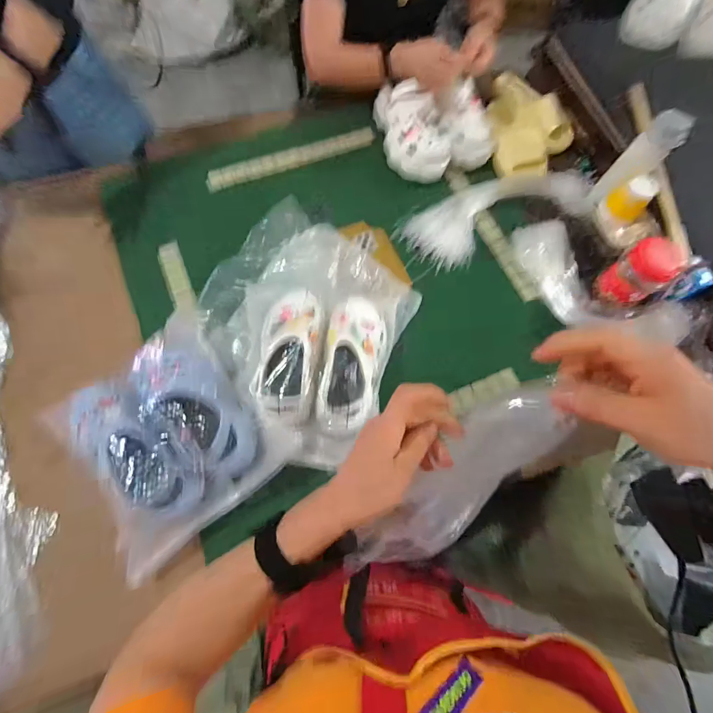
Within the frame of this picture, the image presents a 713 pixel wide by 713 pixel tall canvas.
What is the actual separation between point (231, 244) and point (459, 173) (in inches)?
22.68

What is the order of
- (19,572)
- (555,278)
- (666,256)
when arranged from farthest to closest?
(555,278) → (666,256) → (19,572)

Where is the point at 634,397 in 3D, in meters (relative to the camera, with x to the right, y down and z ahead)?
(0.165, 0.024, 0.230)

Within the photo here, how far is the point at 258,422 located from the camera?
0.65 meters

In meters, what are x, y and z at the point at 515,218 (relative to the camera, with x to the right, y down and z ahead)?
(0.363, -0.314, 0.884)

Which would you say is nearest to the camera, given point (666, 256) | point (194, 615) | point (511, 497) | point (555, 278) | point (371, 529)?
point (194, 615)

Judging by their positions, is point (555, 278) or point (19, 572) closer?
point (19, 572)

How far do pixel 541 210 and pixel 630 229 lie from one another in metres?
0.18

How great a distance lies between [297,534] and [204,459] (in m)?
0.34

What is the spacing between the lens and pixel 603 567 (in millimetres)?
636

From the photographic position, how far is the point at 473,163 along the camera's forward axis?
90.1cm

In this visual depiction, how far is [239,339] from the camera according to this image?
734mm

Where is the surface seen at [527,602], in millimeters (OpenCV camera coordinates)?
(439, 632, 996)

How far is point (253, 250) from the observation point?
0.75 metres

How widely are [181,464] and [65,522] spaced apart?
25.5 cm

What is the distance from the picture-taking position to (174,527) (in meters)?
0.60

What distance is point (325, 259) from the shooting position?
0.73 meters

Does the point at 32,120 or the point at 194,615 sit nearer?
the point at 194,615

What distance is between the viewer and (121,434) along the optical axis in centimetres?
57.8

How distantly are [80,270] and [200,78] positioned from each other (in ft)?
5.76

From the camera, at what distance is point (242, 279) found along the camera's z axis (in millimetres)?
745

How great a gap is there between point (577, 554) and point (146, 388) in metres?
0.77

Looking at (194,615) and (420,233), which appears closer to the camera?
(194,615)
